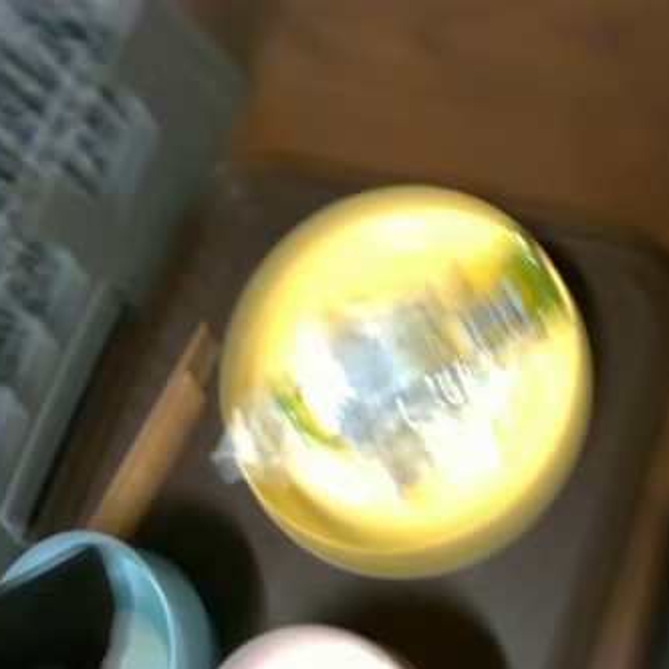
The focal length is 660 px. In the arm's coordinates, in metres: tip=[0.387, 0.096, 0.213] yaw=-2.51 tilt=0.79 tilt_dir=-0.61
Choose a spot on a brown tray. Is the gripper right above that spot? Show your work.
Brown tray: pixel (490, 625)
Spot straight below the gripper: (570, 577)
Gap right in the image ≈ -0.037 m
Gap up in the image ≈ -0.021 m
Image right, in the arm's axes = (cos(yaw), sin(yaw)) = (cos(-2.51), sin(-2.51)) = (-0.807, -0.590)
Image up, in the arm's axes = (-sin(yaw), cos(yaw)) = (0.590, -0.807)
Move = gap right · image right + gap up · image up = -0.037 · (-0.807, -0.590) + (-0.021) · (0.590, -0.807) = (0.017, 0.039) m
Target = tip + move = (0.387, 0.096) + (0.017, 0.039) = (0.404, 0.135) m
Distance to move = √(0.017² + 0.039²) = 0.043 m
Lined up (within 0.02 m)? 0.043 ≥ 0.02, so no
